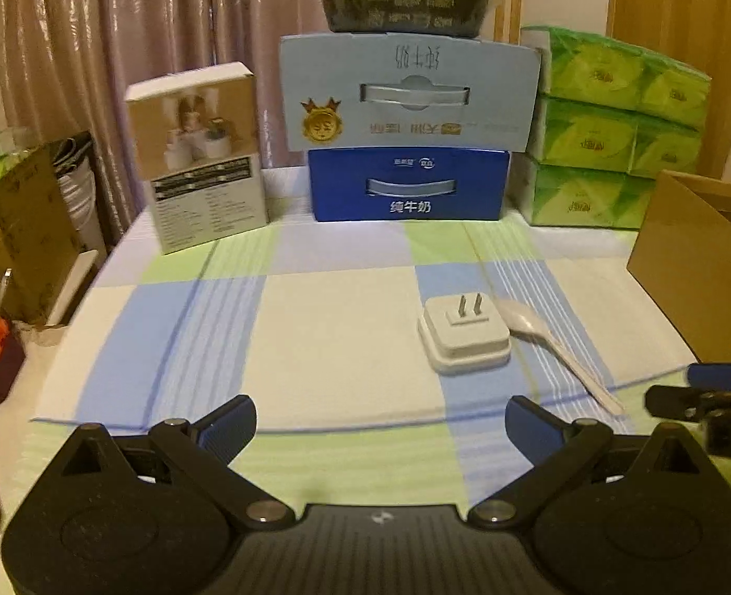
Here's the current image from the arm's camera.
Query: Calculate the distance from pixel [346, 24] to pixel [431, 306]. (Unit: centimeters) Roughly is fine.
Result: 30cm
Query: Give me the depth of pixel [91, 121]. (Unit: centimeters) Roughly is fine.
Result: 105cm
Query: Let me know the depth of pixel [391, 461]. (Unit: centimeters) Roughly is fine.
Result: 23cm
